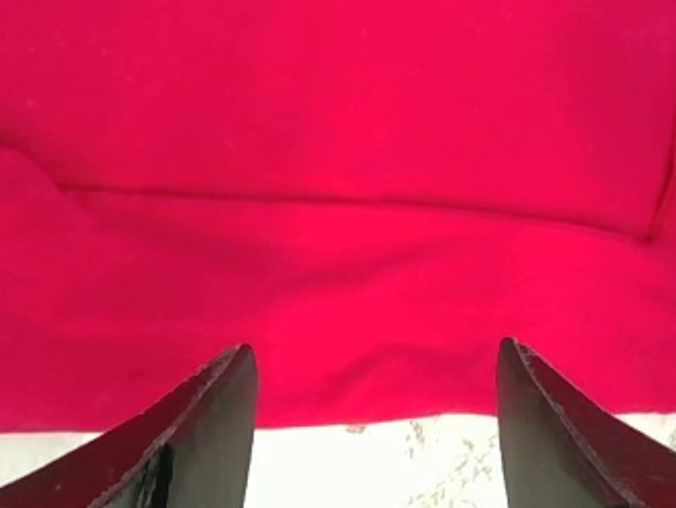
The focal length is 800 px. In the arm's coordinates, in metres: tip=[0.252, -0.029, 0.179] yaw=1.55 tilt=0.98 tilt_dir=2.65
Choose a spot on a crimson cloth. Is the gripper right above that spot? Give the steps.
Crimson cloth: pixel (128, 72)
Where the gripper would land: (118, 297)
Error right in the picture ≈ 0.004 m
Error up in the picture ≈ 0.082 m
Picture right, in the arm's axes = (cos(yaw), sin(yaw)) = (cos(1.55), sin(1.55)) = (0.021, 1.000)
Picture up, in the arm's axes = (-sin(yaw), cos(yaw)) = (-1.000, 0.021)
Move = error right × picture right + error up × picture up = 0.004 × (0.021, 1.000) + 0.082 × (-1.000, 0.021) = (-0.082, 0.006) m
Goal = tip + move = (0.252, -0.029) + (-0.082, 0.006) = (0.170, -0.023) m
Distance to move = √((-0.082)² + 0.006²) = 0.082 m
Lined up (within 0.02 m)? 0.082 ≥ 0.02, so no
